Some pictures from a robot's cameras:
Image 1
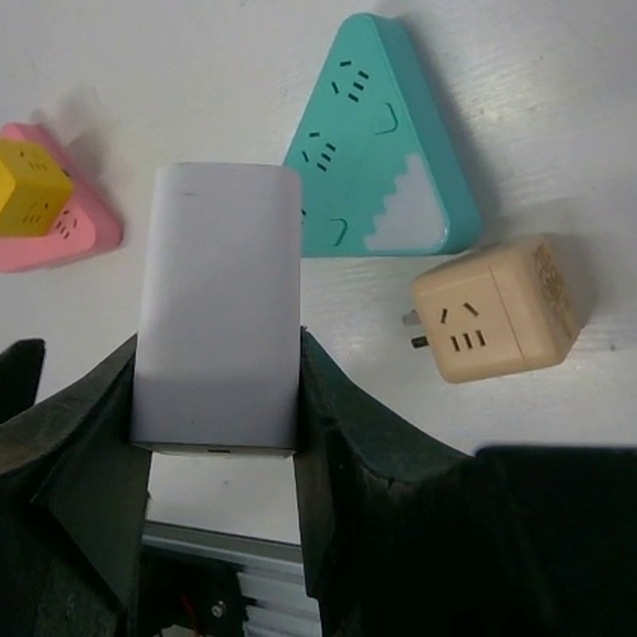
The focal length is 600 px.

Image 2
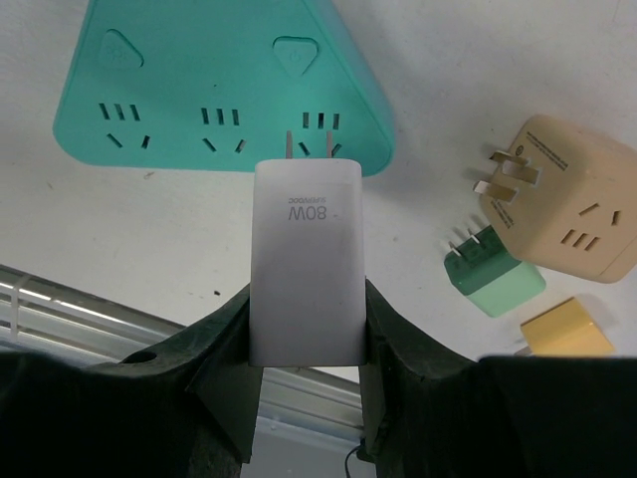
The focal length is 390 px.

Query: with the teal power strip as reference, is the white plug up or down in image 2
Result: down
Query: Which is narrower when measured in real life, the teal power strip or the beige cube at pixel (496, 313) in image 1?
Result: beige cube
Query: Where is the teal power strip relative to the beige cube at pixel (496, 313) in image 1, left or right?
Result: left
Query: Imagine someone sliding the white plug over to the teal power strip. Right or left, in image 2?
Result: left
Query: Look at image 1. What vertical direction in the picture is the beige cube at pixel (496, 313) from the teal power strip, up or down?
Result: down
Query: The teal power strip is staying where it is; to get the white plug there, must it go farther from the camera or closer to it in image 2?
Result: farther
